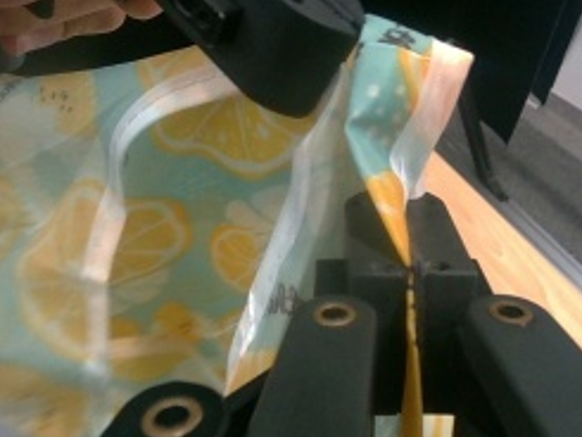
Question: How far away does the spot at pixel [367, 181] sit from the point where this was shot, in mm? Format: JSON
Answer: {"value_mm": 99}

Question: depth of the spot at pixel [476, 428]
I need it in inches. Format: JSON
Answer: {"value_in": 2.7}

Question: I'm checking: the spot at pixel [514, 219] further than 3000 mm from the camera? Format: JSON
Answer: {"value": false}

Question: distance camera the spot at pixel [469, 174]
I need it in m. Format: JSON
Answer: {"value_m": 1.582}

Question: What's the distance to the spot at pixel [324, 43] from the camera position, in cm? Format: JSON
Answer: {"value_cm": 9.1}

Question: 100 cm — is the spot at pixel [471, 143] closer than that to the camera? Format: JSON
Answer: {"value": false}

